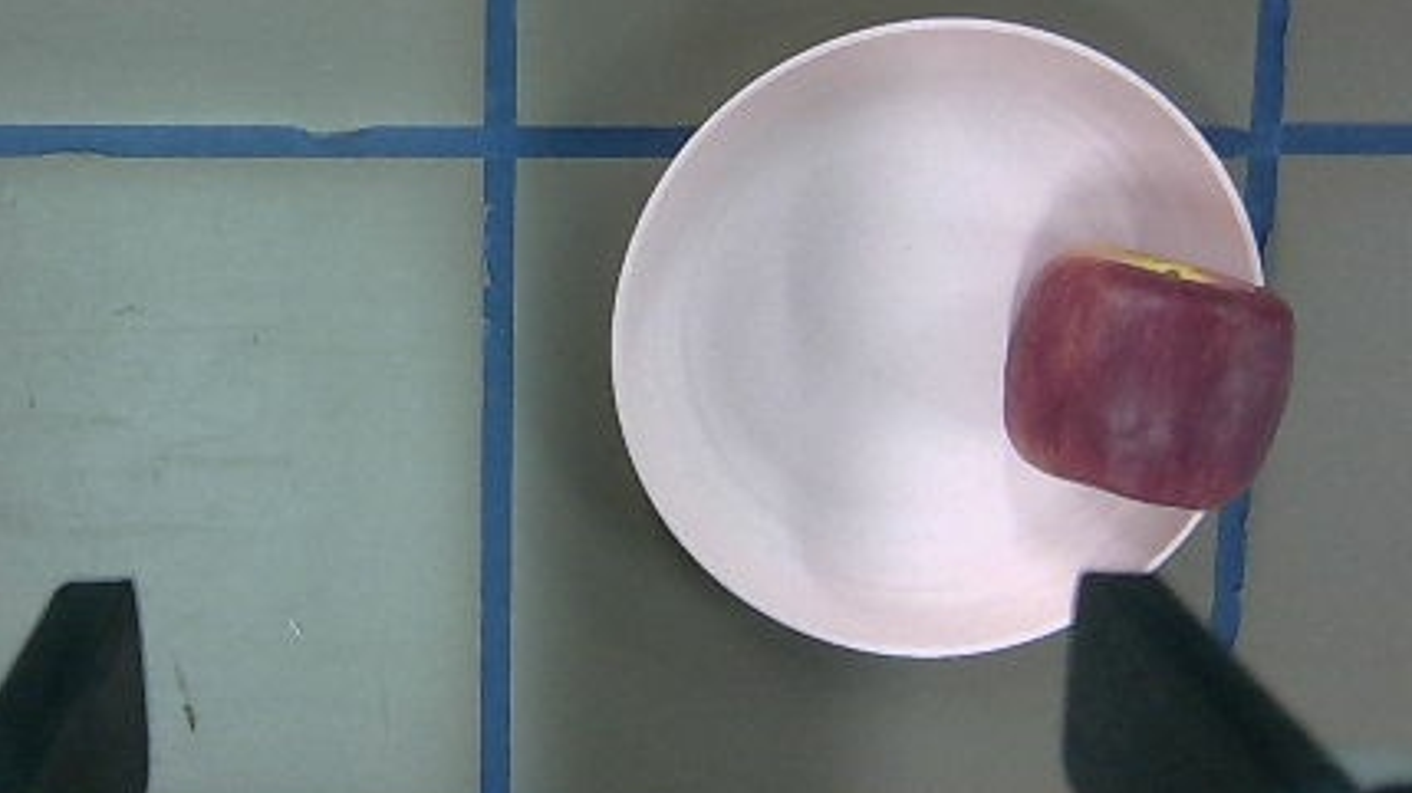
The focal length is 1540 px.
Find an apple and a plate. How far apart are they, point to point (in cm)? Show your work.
Apple: at (1147, 363), depth: about 41.6 cm
Plate: at (834, 258), depth: about 48.0 cm
Offset in the image plane: about 7.5 cm
Depth offset = 48.0 - 41.6 = 6.4 cm
Straight-line distance = sqrt(offset in the image plane^2 + depth offset^2) = sqrt(7.5^2 + 6.4^2) = 9.9 cm
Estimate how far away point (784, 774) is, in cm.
51.0
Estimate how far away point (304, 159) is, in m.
0.48
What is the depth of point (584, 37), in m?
0.47
